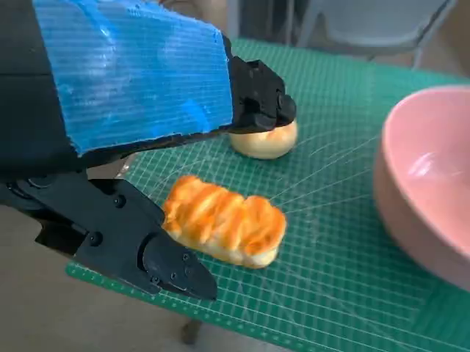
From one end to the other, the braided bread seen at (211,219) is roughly 10.5 centimetres.
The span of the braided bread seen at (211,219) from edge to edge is 5.6 centimetres.
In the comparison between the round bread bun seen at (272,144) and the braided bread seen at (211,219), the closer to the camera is the braided bread.
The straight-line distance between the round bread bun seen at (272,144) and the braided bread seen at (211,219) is 11.2 centimetres.
